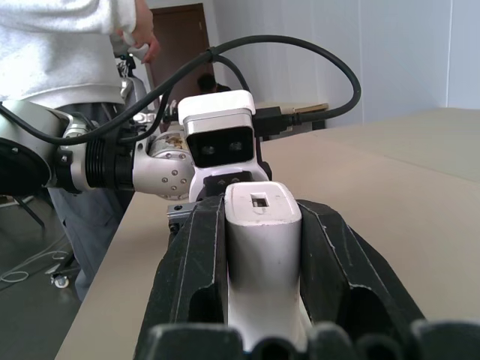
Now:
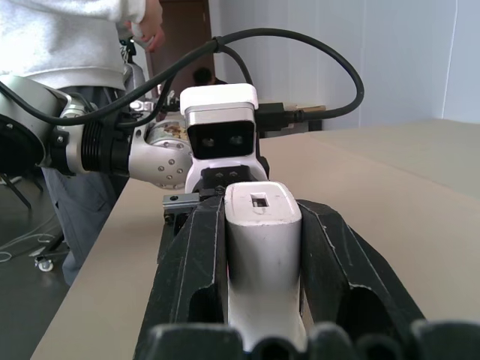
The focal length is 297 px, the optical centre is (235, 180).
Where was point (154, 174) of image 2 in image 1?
[159, 186]
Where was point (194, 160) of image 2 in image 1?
[196, 169]
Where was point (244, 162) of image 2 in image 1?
[245, 168]
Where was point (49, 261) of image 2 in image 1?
[64, 277]
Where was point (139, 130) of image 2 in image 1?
[140, 144]
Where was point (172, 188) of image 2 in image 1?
[177, 199]
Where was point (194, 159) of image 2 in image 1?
[196, 168]
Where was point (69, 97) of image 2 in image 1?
[70, 116]
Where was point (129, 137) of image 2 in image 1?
[131, 151]
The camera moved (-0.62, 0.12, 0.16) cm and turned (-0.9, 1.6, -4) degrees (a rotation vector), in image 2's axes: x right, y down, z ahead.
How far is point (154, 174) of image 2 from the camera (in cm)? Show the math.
Same point in image 1: (159, 186)
Lens distortion: small
With the camera's turn undone = (159, 186) rotated by (0.9, -1.6, 4) degrees = (150, 176)
Shift in x = 150 - 154 = -4 px, too small to triangulate
Depth by eye ≈ 26.4 cm
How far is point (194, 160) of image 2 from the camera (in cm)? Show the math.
Same point in image 1: (196, 169)
Lens distortion: small
With the camera's turn undone = (196, 169) rotated by (0.9, -1.6, 4) degrees = (189, 161)
Shift in x = 189 - 194 = -5 px, too small to triangulate
Depth by eye ≈ 21.1 cm
